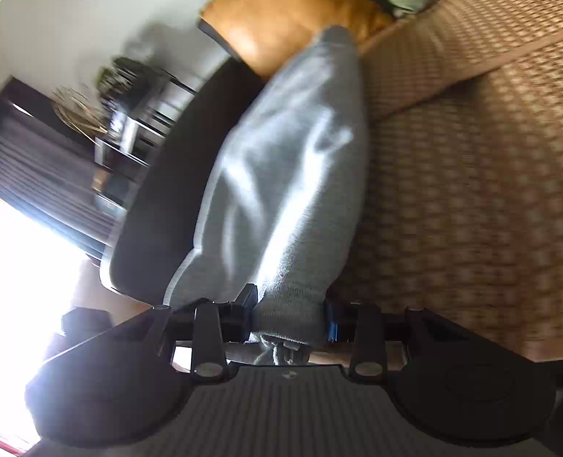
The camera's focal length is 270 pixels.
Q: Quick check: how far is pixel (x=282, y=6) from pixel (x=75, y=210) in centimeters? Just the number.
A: 193.0
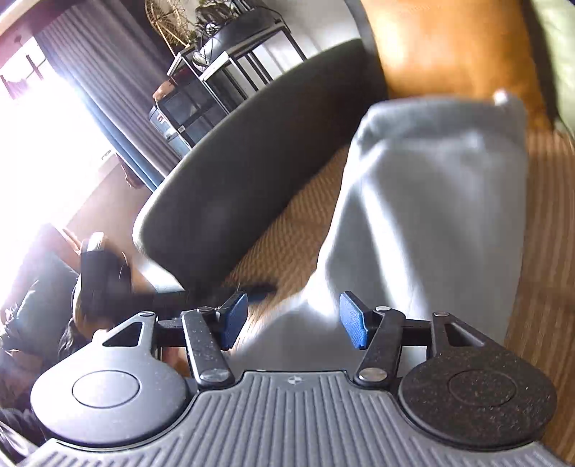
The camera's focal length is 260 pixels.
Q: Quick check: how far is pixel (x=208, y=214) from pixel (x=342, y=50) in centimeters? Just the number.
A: 65.6
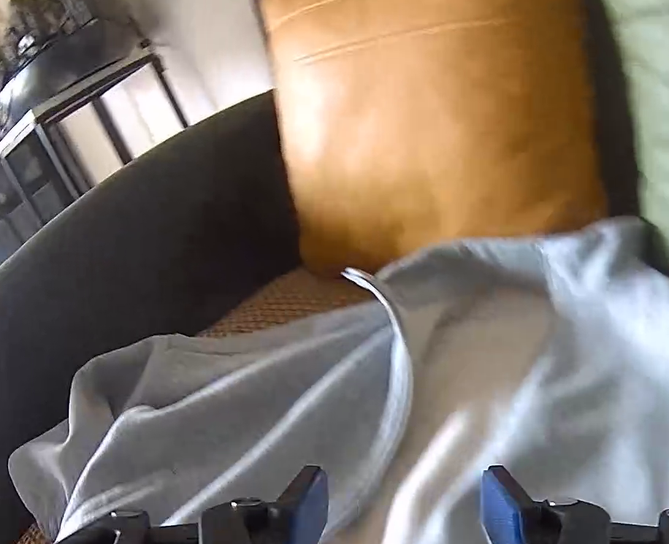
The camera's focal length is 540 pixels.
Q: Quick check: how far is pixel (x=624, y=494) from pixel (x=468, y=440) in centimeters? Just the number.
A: 11.8
